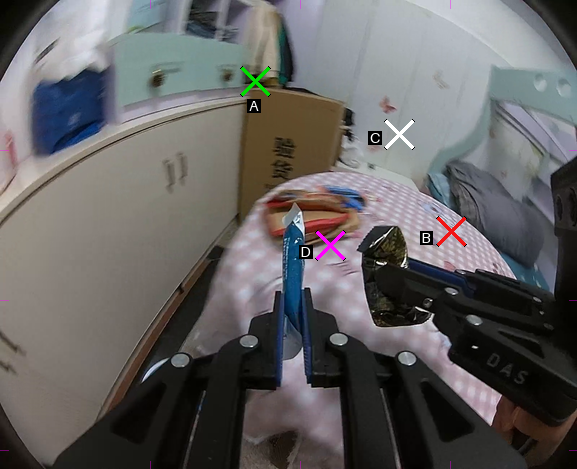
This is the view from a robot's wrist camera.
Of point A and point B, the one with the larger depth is point A.
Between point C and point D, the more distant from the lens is point C.
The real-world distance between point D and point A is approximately 126 centimeters.
